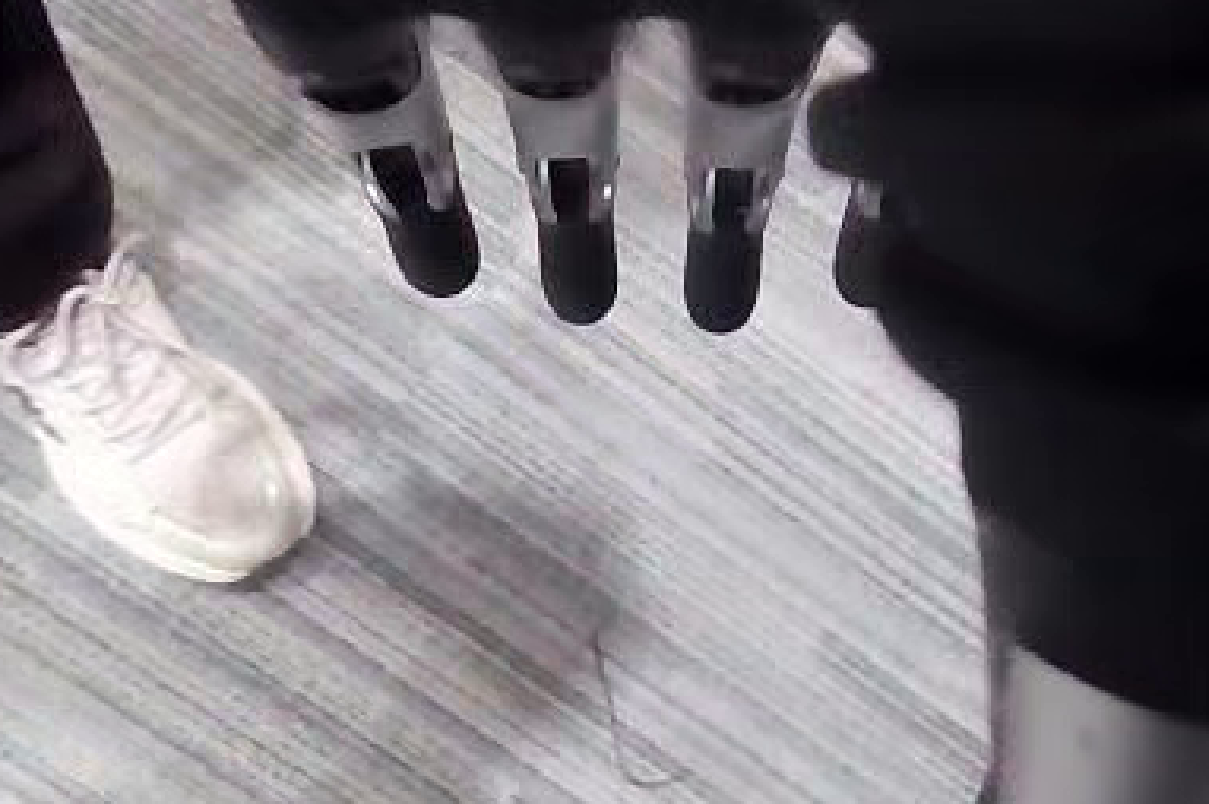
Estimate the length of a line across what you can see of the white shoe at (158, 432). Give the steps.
True size ~ 10.7 cm
Opposite edges: (70, 501), (235, 372)
Size in pixels = sqrt((235 - 70)**2 + (501 - 372)**2) = 209 px
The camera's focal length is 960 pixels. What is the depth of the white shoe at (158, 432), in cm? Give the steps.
Depth = focal length * true size / size in pixels = 960 * 10.7 / 209 = 49.1 cm
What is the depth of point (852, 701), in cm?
61.6
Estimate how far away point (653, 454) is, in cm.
61.7
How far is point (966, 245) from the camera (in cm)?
6.8
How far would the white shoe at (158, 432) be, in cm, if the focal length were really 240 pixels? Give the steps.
Depth = focal length * true size / size in pixels = 240 * 10.7 / 209 = 12.3 cm
